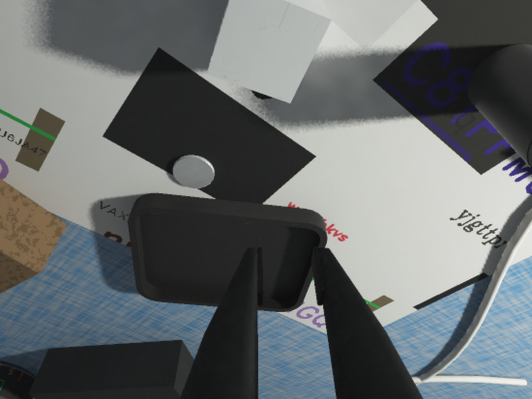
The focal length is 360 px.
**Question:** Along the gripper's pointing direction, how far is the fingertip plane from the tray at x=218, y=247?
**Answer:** Around 78 mm forward.

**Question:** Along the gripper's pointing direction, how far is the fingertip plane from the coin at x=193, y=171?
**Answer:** Around 80 mm forward.

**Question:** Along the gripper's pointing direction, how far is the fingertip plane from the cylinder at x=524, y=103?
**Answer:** Around 44 mm forward.

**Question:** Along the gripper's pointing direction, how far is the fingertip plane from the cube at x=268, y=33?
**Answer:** Around 49 mm forward.

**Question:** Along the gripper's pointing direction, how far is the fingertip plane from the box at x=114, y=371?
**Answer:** Around 56 mm forward.

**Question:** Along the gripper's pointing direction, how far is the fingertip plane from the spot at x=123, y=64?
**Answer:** Around 83 mm forward.

